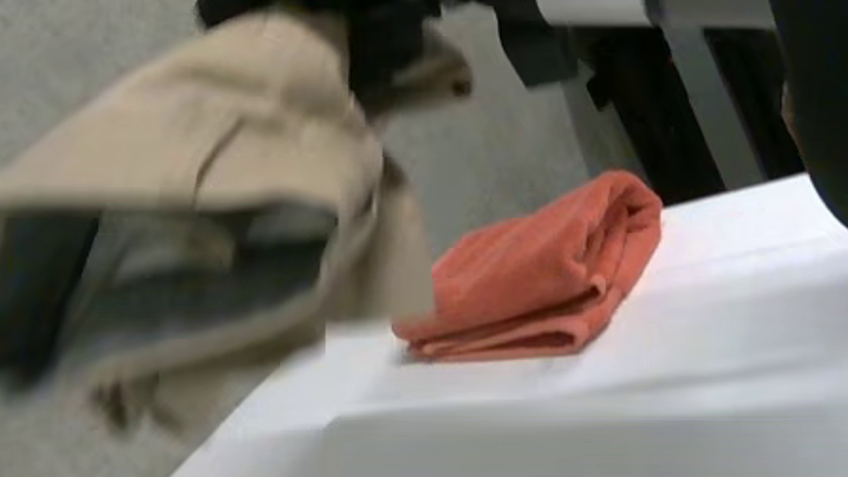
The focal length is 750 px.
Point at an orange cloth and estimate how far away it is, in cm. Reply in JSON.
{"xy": [538, 269], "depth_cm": 58.8}
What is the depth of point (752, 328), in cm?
49.7
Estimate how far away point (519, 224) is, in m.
0.702
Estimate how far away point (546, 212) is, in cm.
66.9
